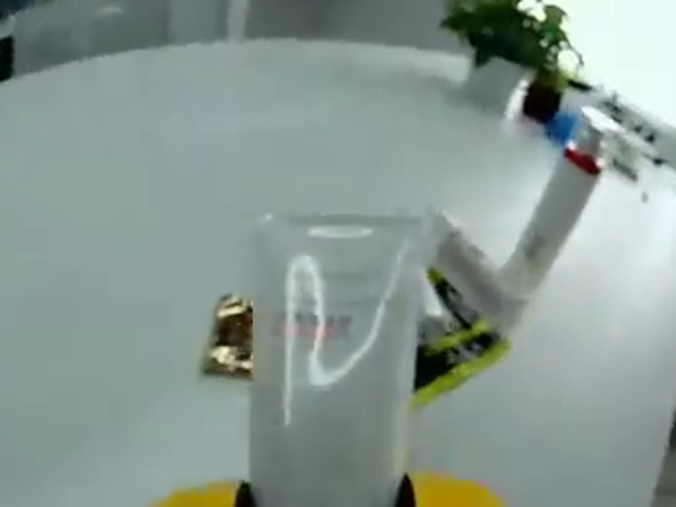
Comparing how far point (326, 278) and point (504, 192) are from the camera, the nearer is point (326, 278).
Along the camera's viewing axis, point (230, 273) is 29.5 cm out.
Of point (245, 318) and point (396, 40), the one with the larger depth is point (396, 40).
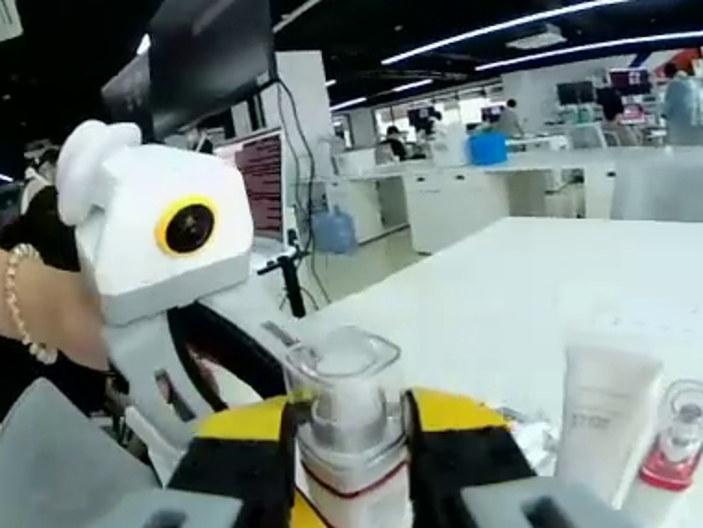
Comparing how far point (289, 30) and point (420, 299) are from the camera, the nearer is point (420, 299).
Along the camera's viewing axis, point (143, 375) is 13.1 cm out.
Of point (613, 484) and point (357, 314), the one with the larger depth is point (357, 314).
